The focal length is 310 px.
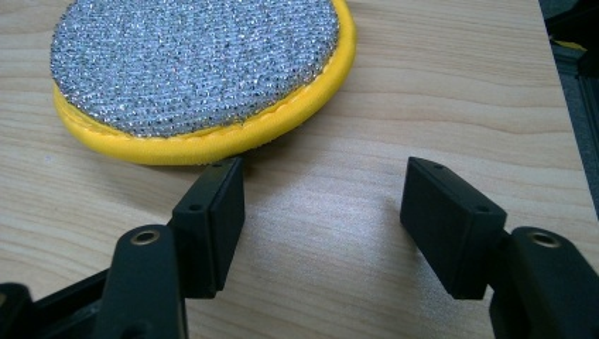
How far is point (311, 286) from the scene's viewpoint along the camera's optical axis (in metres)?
0.097

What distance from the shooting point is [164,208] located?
11.0 cm

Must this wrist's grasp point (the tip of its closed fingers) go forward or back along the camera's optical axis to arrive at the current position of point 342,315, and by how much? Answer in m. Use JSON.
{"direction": "back", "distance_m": 0.019}

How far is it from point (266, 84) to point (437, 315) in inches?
3.60

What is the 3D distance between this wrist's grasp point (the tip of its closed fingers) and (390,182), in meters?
0.026

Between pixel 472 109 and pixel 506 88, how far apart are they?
0.89 inches

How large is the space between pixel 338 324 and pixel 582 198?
0.328 feet

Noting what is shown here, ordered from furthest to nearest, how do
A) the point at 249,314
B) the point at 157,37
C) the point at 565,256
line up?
the point at 157,37, the point at 249,314, the point at 565,256

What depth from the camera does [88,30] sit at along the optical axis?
11.9 centimetres

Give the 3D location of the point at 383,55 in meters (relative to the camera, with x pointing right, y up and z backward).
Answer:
(0.041, 0.055, -0.148)

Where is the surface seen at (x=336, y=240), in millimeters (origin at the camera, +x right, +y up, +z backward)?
(13, -24, -105)

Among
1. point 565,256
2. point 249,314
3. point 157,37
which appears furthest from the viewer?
point 157,37

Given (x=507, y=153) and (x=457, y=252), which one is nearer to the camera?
(x=457, y=252)

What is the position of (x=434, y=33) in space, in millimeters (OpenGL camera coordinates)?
(69, 70, -156)

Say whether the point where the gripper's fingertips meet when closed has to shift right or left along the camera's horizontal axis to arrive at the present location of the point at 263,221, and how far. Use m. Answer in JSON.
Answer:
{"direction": "left", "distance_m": 0.021}

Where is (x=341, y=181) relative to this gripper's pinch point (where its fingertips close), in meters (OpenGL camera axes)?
(0.007, 0.002, -0.003)

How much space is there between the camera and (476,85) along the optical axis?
13.9cm

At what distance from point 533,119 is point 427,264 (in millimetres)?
83

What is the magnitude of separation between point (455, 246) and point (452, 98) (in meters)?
0.089

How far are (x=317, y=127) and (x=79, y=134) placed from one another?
0.086 metres

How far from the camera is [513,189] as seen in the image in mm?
113

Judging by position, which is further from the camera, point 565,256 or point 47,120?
point 47,120

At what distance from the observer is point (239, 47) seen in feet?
0.366

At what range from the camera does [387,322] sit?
0.092m

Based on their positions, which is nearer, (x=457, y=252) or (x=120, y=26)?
(x=457, y=252)

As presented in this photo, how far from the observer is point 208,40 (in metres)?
0.114

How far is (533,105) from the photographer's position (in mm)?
133
